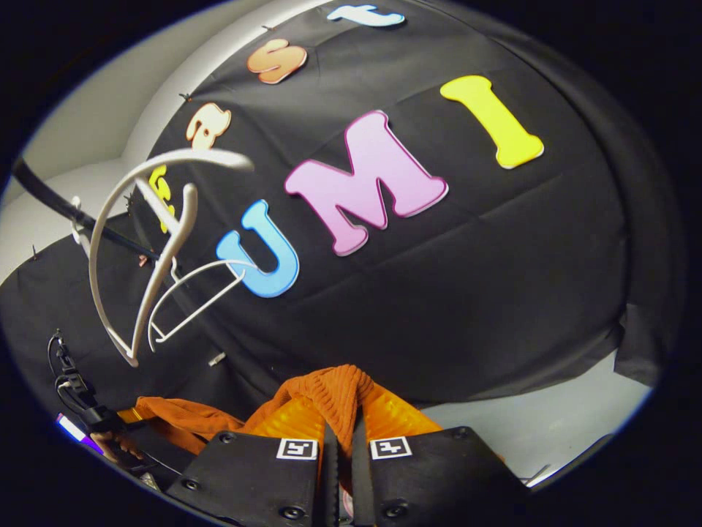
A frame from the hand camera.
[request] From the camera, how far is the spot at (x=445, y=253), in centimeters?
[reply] That's 53.8 cm.
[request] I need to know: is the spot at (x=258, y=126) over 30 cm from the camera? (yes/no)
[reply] Yes
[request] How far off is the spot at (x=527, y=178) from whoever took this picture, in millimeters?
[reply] The camera is 400 mm from the spot at (x=527, y=178).
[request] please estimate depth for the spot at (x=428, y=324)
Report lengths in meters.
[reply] About 0.626 m from the camera.
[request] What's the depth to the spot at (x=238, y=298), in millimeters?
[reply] It's 819 mm away.
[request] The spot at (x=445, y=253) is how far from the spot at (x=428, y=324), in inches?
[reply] It comes to 9.5 in.
